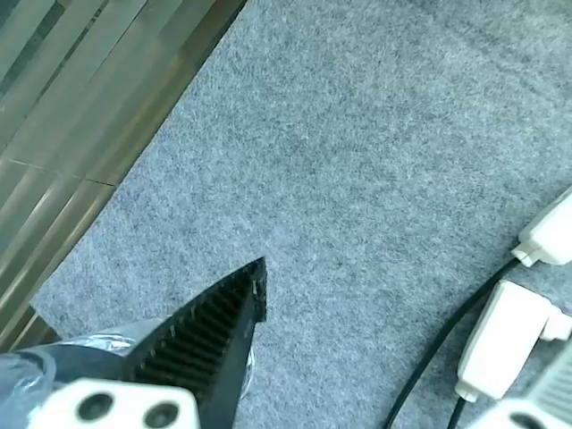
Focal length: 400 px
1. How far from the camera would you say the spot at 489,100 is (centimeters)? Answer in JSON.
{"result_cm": 20.6}
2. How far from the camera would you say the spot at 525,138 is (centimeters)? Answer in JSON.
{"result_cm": 19.9}
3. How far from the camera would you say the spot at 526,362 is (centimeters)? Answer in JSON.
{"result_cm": 19.1}
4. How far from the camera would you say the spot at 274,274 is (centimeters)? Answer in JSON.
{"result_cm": 23.9}
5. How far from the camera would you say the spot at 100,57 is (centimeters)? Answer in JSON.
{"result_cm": 27.1}
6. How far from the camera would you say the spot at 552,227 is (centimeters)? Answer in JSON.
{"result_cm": 16.7}
